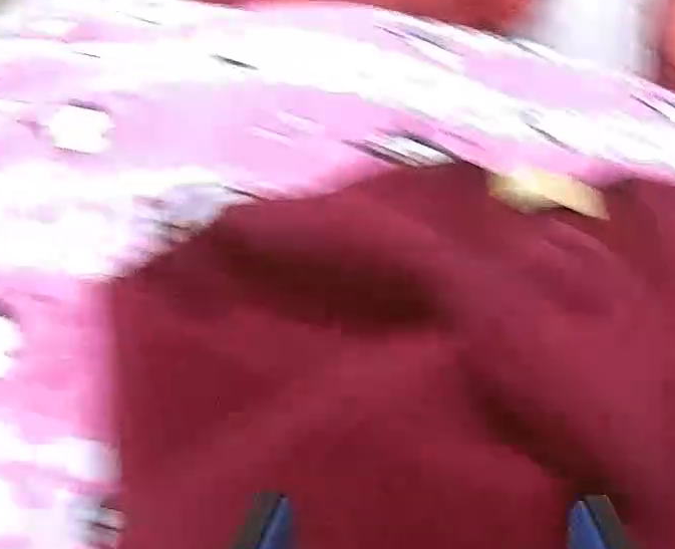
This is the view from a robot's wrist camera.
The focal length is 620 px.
- Could you estimate how far the point at x=629, y=380 is from the camera?
- ~20.1 centimetres
- Could you estimate how far the point at x=516, y=457 is from the camera?
- ~20.1 centimetres
- What's the z-distance of the point at x=40, y=521 from the camera?
- ~19.1 centimetres
- From the camera, how far is the point at x=545, y=413?
- ~20.2 centimetres
- Which would the camera see as farther away: the point at x=176, y=336 or the point at x=430, y=104?
- The point at x=430, y=104
- Would you say the point at x=201, y=93 sits under 60 centimetres away from the camera? Write 1 for yes and 0 for no.
- 1
- Taking depth into account, what's the distance between the point at x=201, y=93 and the point at x=176, y=336?
- ~16.5 centimetres
